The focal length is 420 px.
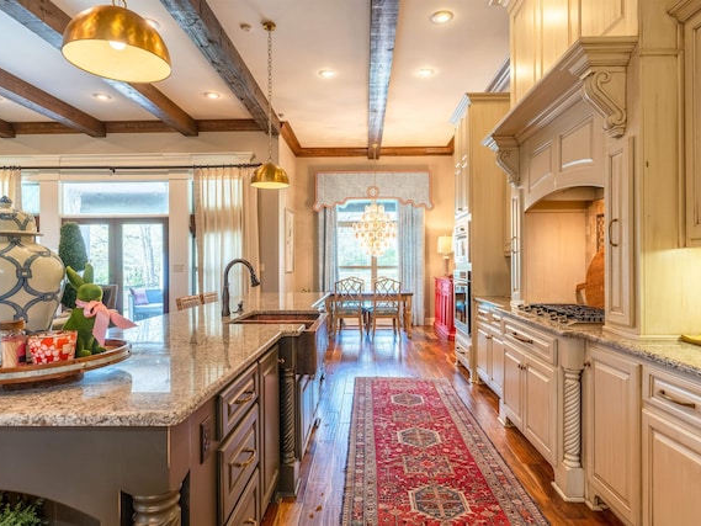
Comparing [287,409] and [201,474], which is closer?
[201,474]

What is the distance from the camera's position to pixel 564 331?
205 centimetres

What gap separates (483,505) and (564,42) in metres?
2.49

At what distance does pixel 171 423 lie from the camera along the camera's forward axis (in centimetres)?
92

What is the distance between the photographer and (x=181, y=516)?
41.4 inches

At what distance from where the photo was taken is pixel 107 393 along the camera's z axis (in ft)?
3.44

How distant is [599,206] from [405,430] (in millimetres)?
2040

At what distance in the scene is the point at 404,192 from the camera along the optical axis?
298 inches

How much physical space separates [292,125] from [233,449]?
5509mm

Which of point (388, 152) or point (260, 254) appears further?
point (388, 152)

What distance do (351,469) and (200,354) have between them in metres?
1.37

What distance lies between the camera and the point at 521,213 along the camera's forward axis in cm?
314

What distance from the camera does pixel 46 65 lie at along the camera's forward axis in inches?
163

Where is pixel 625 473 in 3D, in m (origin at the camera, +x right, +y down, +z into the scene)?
(1.13, 0.87, 1.72)

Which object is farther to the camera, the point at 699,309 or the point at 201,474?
the point at 699,309

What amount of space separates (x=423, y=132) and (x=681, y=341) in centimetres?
537

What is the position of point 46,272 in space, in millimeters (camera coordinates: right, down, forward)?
(-818, 27, 1143)

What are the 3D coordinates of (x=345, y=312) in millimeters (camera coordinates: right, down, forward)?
(-73, 744, 6353)

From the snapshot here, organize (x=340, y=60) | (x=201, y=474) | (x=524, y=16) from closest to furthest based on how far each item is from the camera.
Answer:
(x=201, y=474) < (x=524, y=16) < (x=340, y=60)

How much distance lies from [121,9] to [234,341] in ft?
4.43

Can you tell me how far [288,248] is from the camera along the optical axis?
6.85 metres

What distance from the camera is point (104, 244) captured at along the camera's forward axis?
611cm

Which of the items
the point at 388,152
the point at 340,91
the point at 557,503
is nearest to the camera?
the point at 557,503
